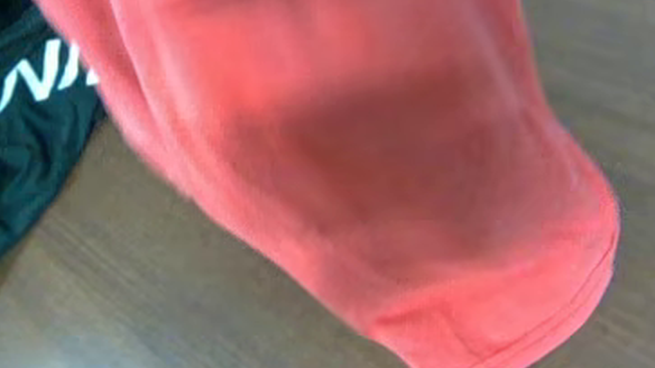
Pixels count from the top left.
Need depth of the surface at (598,157) from the camera.

roughly 39.2 cm

Measure the straight-line distance from the surface at (109,217) to the surface at (598,157).

roughly 37.7 cm

If you stretched a string from the surface at (170,184) straight to the surface at (55,305), how long would it be?

roughly 13.6 cm

Based on this photo, what's the distance between the surface at (628,65) and the surface at (601,82)?

roughly 2.1 cm

Checking: how far is the surface at (601,82) from my camera right now?

roughly 42.1 cm

Find the depth of the surface at (170,184).

roughly 48.8 cm

What distance separates the surface at (55,305) from the camera?

roughly 45.7 cm

